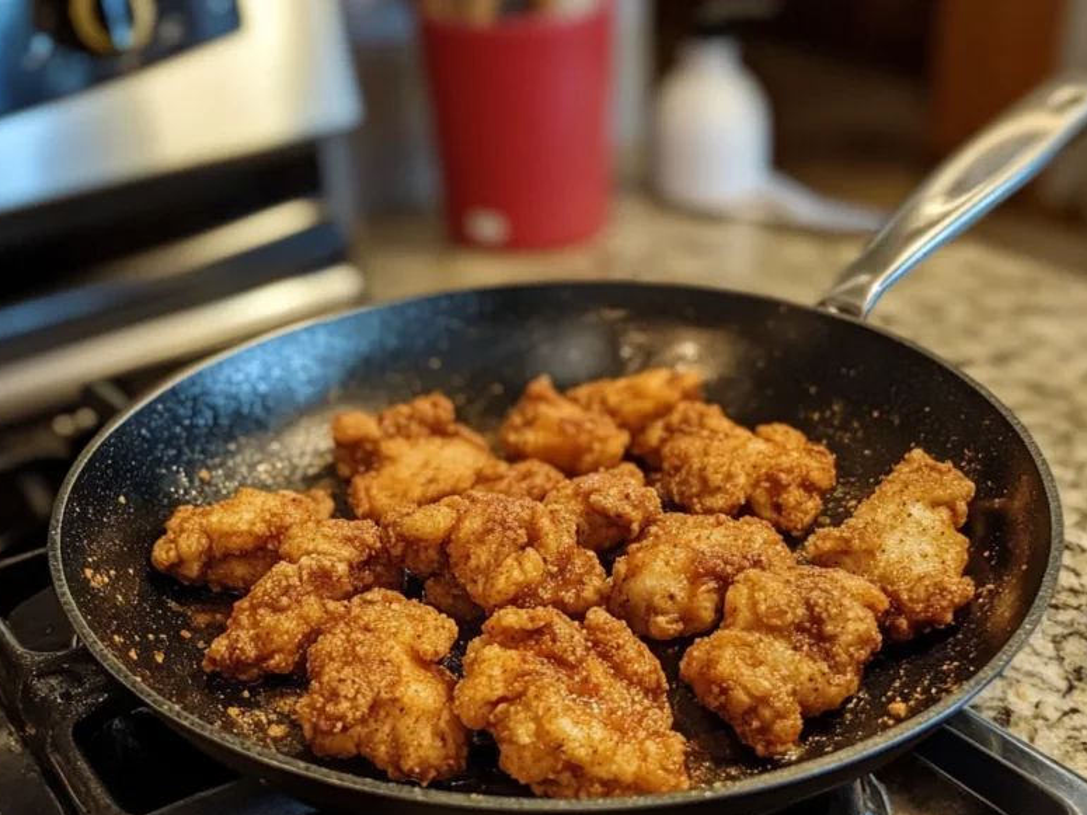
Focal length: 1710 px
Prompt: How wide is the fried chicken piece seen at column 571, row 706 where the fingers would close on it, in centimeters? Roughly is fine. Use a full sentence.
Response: The fried chicken piece seen at column 571, row 706 is roughly 5 centimeters across.

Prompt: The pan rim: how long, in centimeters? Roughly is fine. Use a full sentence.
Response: Tip to tip, the pan rim measures about 24 centimeters.

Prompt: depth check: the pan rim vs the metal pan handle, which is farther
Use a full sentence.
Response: Comparing the pan rim with the metal pan handle, the object at greater depth is the metal pan handle.

